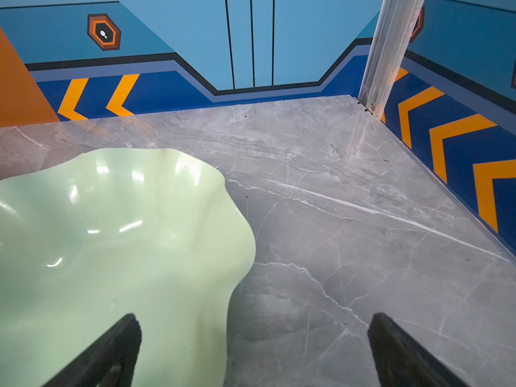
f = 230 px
Question: If the end effector travels 4 cm straight along where it's pointed, does it stop short of the pale green wavy dish seen at (82, 245)? (yes/no)
Answer: Yes.

Question: If I wanted my jaws lined up with the pale green wavy dish seen at (82, 245), how far would I slide sideways (cm)? Tell me briefly.
Answer: It's 16.1 cm left.

